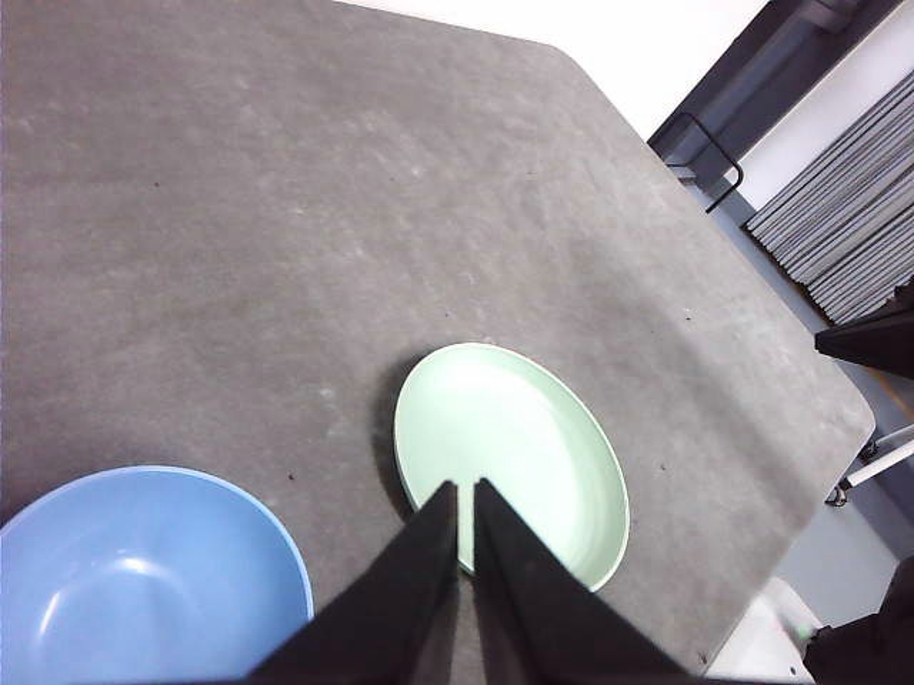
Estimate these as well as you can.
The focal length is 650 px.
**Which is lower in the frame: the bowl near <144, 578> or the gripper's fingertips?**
the bowl near <144, 578>

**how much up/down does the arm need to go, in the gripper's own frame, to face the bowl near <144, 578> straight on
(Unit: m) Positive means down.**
0.151

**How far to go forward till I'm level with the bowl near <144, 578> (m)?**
0.155

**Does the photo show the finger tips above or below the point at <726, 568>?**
above

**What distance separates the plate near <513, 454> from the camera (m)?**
0.496

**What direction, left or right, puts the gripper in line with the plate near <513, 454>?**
right

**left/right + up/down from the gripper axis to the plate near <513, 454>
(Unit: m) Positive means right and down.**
[0.034, 0.183]

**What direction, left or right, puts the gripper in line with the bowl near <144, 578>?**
left

